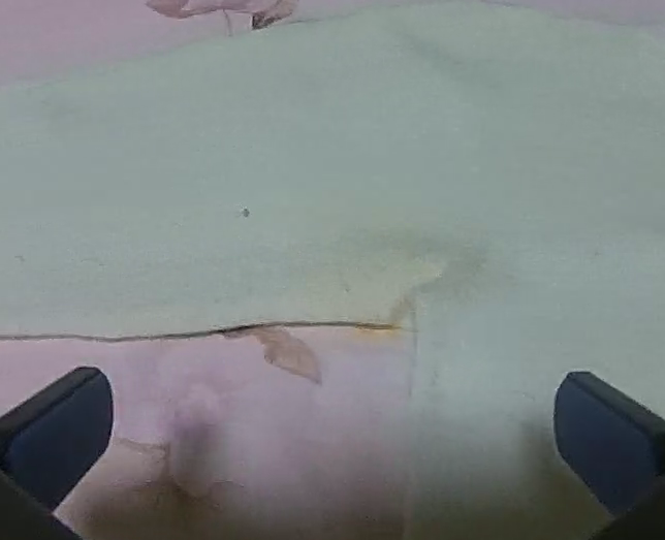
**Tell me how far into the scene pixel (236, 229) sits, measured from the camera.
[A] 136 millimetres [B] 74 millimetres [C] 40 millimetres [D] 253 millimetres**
D

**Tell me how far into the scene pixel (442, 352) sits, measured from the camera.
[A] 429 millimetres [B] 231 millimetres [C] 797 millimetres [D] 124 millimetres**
B

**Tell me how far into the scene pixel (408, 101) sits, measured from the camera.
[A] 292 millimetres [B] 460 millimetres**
A

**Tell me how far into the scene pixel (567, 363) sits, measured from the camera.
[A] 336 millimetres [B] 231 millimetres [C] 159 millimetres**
B

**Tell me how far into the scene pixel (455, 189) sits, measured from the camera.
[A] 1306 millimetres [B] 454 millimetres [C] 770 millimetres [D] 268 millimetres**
D

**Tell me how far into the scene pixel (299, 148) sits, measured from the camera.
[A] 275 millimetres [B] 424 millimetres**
A

